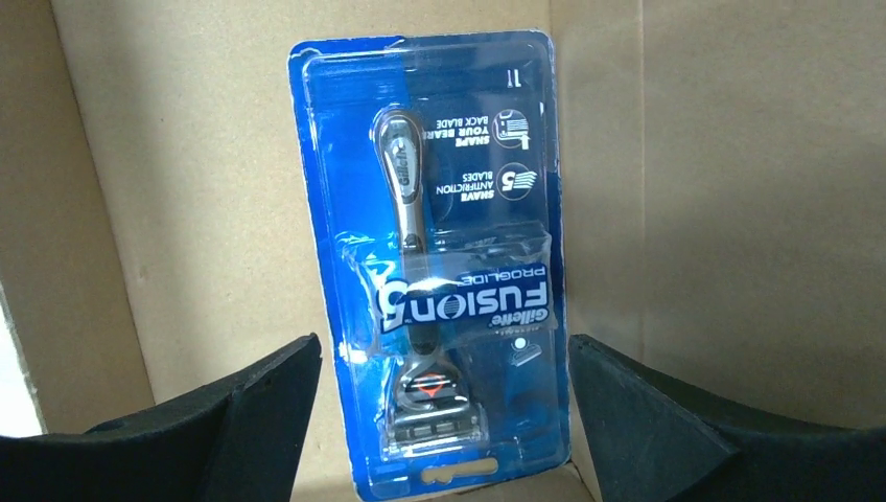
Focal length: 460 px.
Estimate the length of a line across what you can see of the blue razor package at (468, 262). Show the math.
Physical size ~ 10.3 cm
Endpoints: (321, 272), (563, 256)
Apparent size = sqrt((563 - 321)**2 + (272 - 256)**2) = 243 px
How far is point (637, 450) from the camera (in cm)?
9.4
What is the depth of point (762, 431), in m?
0.064
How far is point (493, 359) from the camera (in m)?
0.202
